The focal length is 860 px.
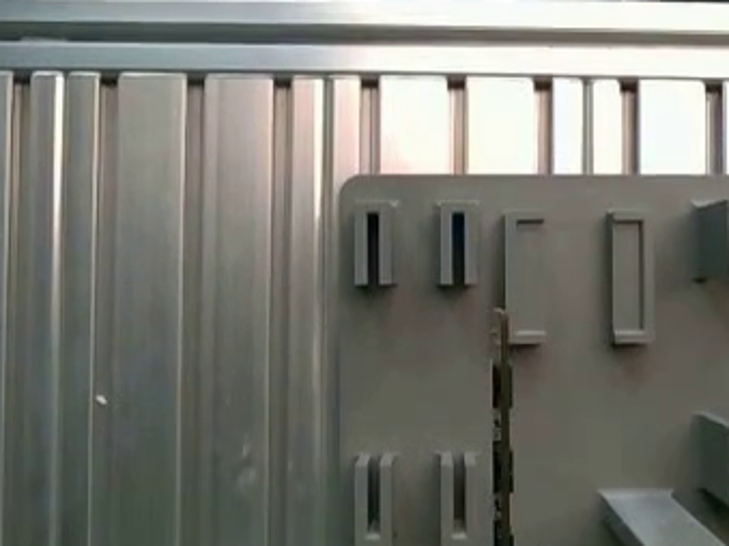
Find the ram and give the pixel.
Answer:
[504, 403]

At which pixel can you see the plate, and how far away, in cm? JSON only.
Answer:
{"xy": [622, 426], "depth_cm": 36.9}

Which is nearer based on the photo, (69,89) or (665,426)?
(665,426)

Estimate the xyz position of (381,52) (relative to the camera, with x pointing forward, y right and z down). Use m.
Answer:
(0.386, 0.008, -0.100)

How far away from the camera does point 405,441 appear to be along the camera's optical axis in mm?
377

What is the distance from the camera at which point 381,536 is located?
1.161ft

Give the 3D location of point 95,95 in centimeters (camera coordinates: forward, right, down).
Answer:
(39.6, -12.0, -8.0)

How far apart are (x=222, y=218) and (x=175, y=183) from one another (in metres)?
0.03

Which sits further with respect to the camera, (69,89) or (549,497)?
(69,89)

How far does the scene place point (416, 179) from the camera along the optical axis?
1.240ft

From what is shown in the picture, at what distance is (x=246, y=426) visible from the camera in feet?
1.27

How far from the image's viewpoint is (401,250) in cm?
37.8

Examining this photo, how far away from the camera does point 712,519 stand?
366 millimetres

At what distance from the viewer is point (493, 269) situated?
37.4cm

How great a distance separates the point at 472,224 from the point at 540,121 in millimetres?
66

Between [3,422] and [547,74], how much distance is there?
0.29 meters

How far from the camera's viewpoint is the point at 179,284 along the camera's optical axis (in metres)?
0.39

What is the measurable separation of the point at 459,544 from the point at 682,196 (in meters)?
0.18
